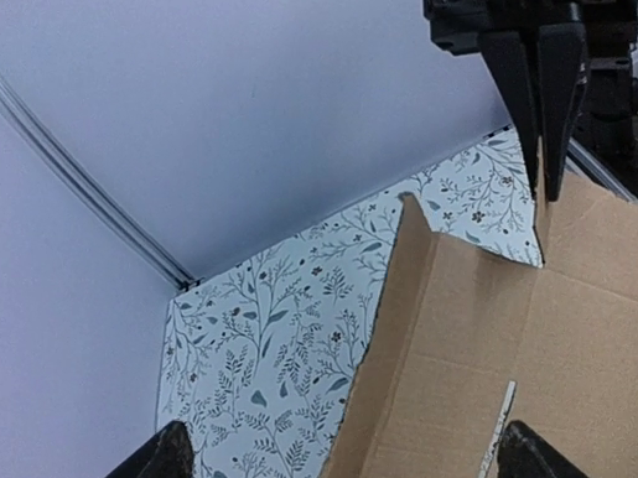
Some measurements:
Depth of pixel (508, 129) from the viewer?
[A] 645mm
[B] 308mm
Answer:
[A] 645mm
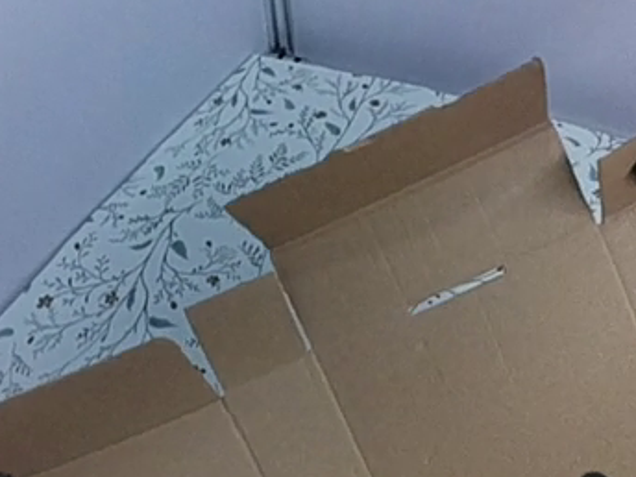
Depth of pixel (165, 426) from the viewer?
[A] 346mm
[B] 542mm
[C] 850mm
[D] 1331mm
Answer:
[A] 346mm
